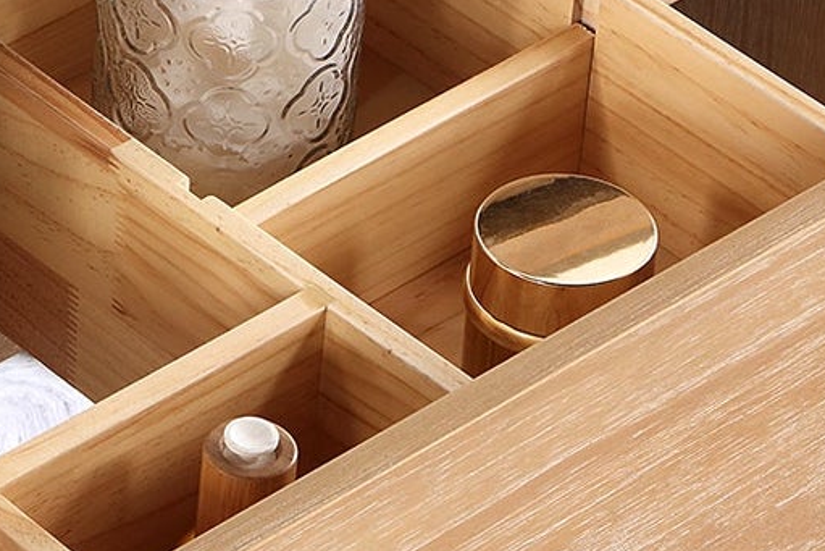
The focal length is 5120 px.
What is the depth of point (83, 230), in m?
2.157
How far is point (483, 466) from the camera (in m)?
1.947
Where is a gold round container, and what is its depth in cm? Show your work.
Pixel: (549, 260)
Endpoints: (460, 356), (628, 194)
Apparent size = √((628 - 460)² + (356 - 194)²) = 233 px
True size ≈ 9.7 cm
Depth = focal length × true size / apparent size = 5120 × 9.7 / 233 = 213.2 cm
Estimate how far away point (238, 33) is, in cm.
216.7
